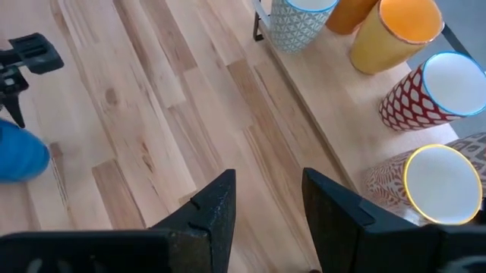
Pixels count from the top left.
Query: lateral offset of the red-patterned mug seen at <437, 95> from the gripper fingers? (in mm) Tell me briefly.
Result: That's 208 millimeters right.
Query: What is the distance that the fingertips are from the blue mug seen at <24, 152>? (in mm) Tell me briefly.
Result: 354 millimeters.
Query: If we only count the gripper's forward direction, how far is the yellow-rimmed white mug seen at <422, 185> from the fingertips? (in mm) Tell me briefly.
Result: The yellow-rimmed white mug seen at <422, 185>: 122 millimeters.
Query: what correction lines the end effector up with the yellow-rimmed white mug seen at <422, 185>? horizontal and vertical
(in mm) Tell me briefly.
Result: Jog 169 millimeters right and 79 millimeters down.
